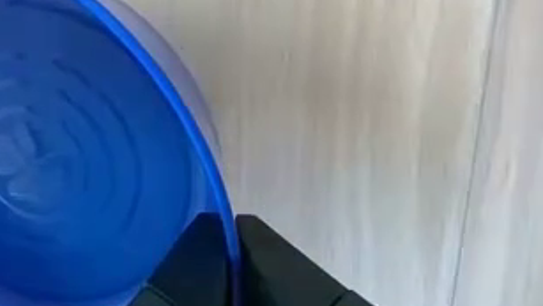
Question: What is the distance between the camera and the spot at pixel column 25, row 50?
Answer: approx. 0.139 meters

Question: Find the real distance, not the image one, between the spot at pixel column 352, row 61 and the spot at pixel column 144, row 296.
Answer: approx. 0.232 meters

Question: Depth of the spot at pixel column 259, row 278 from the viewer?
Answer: approx. 0.081 meters

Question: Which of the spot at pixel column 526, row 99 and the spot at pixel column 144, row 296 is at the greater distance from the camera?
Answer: the spot at pixel column 526, row 99

